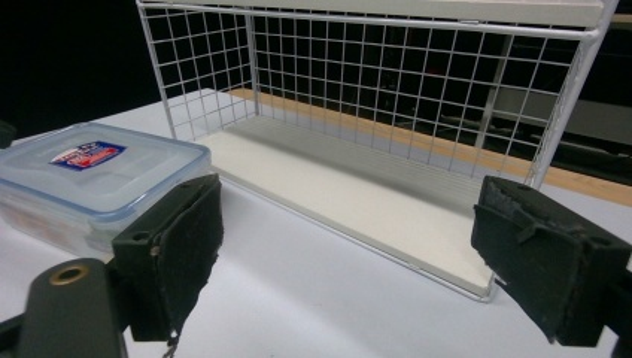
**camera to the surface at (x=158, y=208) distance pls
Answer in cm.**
Approx. 7 centimeters

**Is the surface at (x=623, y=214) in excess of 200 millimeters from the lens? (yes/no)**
Yes

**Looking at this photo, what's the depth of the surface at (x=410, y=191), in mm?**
Approx. 348 millimeters

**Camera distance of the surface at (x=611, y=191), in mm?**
Approx. 376 millimeters

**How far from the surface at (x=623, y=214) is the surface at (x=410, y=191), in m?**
Approx. 0.22 meters

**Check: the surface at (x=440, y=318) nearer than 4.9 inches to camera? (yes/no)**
No

